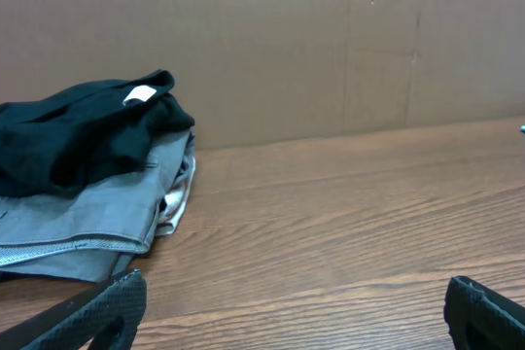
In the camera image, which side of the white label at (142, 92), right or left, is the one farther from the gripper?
Left
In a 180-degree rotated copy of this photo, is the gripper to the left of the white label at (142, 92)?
Yes
